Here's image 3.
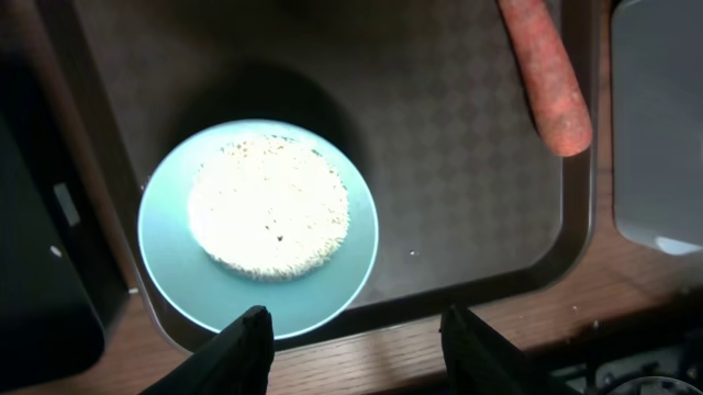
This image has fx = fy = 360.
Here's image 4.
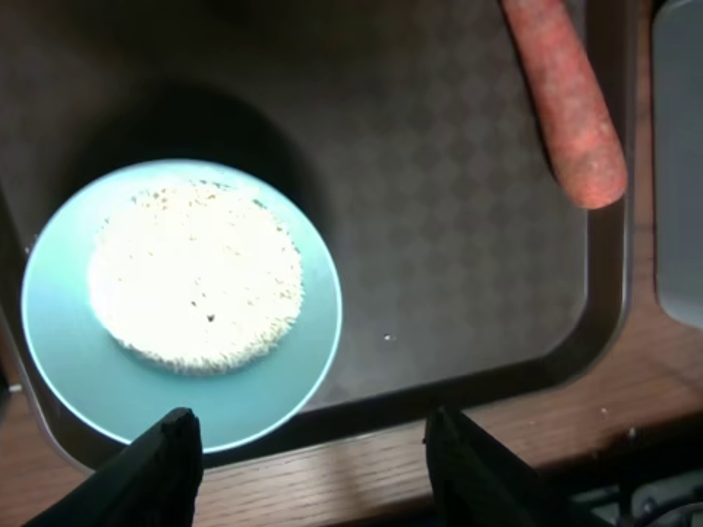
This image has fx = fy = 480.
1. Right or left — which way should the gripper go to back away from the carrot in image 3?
Left.
